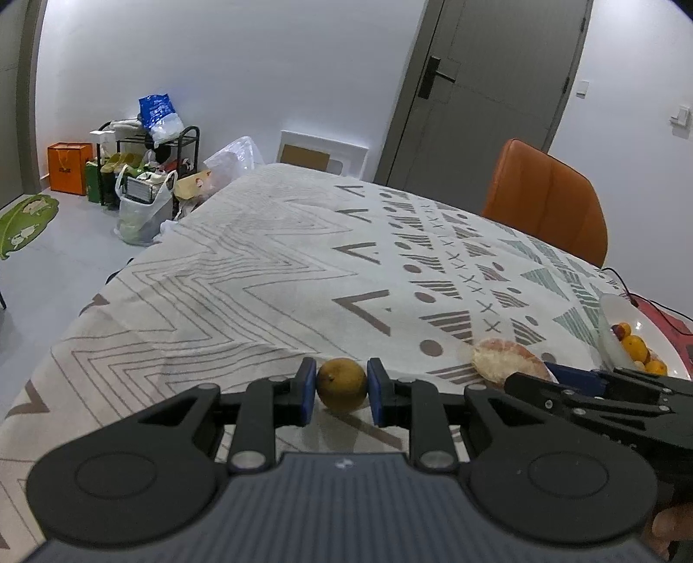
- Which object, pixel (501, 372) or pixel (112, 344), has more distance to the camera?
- Pixel (501, 372)
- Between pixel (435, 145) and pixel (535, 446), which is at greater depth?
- Pixel (435, 145)
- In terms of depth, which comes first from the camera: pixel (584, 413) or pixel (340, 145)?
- Pixel (584, 413)
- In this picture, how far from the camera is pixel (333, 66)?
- 1.294 m
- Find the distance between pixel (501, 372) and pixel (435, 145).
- 1.570 m
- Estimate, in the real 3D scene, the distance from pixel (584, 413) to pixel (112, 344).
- 0.258 m
